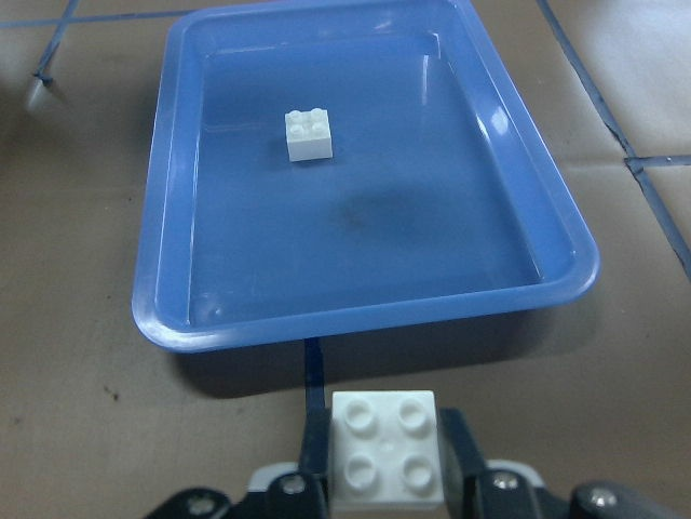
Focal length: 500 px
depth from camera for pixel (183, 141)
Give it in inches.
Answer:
14.4
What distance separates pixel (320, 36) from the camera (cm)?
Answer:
45.9
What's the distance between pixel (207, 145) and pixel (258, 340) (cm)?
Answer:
19.5
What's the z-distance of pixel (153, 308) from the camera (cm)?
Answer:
26.8
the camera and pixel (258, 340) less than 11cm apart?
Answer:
No
